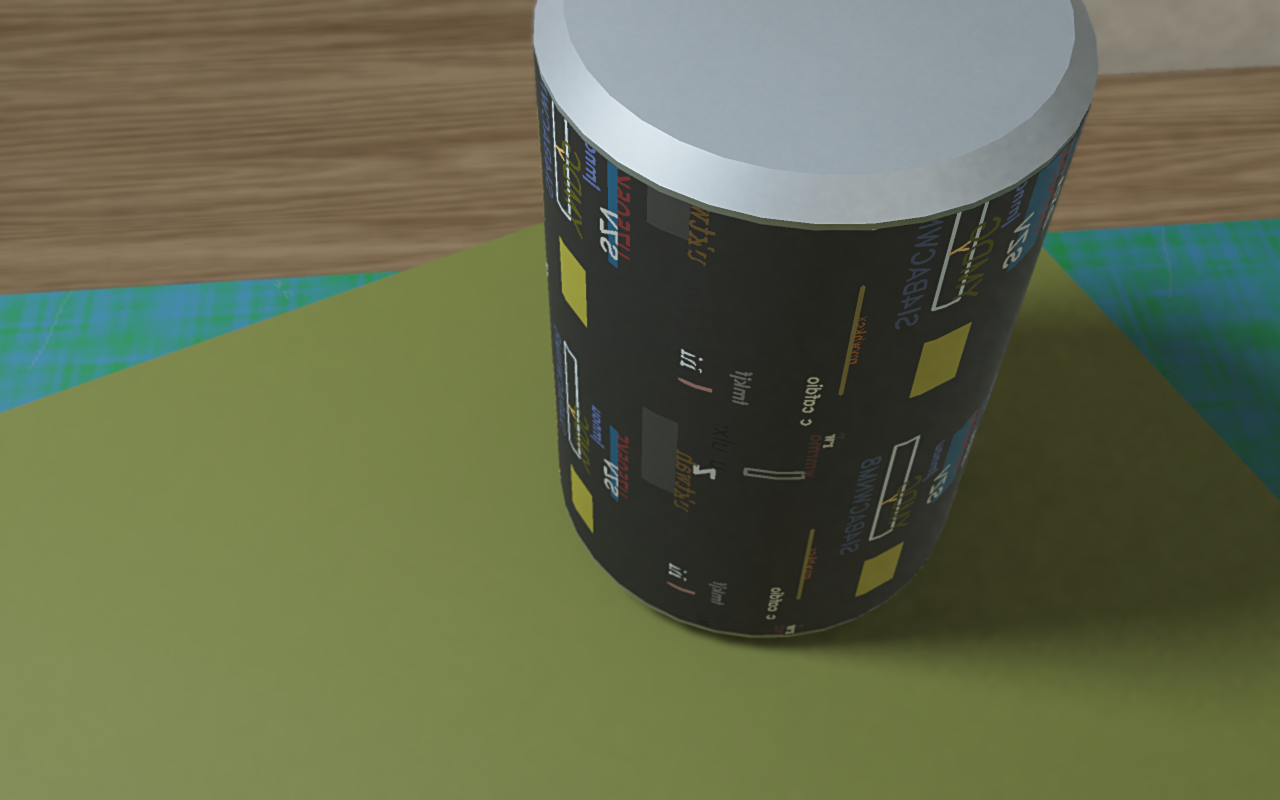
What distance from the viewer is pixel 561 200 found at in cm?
18.6

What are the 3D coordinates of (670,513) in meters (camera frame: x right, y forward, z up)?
(0.005, 0.218, -0.018)

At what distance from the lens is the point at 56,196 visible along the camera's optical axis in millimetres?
1353

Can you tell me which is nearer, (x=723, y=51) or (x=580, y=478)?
(x=723, y=51)

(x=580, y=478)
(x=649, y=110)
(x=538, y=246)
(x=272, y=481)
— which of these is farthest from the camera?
(x=538, y=246)

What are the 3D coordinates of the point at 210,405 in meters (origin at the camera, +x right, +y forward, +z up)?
(-0.086, 0.276, -0.001)

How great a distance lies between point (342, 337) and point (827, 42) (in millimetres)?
145

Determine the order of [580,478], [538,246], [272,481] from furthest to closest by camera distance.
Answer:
[538,246], [272,481], [580,478]

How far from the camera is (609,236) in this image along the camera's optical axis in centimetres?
17.8

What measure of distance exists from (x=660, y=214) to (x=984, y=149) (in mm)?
39

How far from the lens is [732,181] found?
6.36 inches

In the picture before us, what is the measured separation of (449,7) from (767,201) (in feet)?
4.774

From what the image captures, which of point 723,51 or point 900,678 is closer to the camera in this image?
point 723,51

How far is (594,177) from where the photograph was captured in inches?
6.81

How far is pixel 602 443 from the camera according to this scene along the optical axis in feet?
0.714

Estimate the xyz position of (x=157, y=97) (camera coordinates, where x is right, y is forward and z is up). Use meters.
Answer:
(-0.502, 1.442, 0.315)

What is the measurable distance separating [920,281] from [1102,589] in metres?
0.108

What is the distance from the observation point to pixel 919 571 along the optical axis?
0.836ft

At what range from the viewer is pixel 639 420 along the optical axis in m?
0.204

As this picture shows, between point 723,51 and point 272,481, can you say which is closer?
point 723,51

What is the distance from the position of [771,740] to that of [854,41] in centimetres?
11.9

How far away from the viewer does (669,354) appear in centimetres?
18.7

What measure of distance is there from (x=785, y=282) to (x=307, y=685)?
0.398 feet
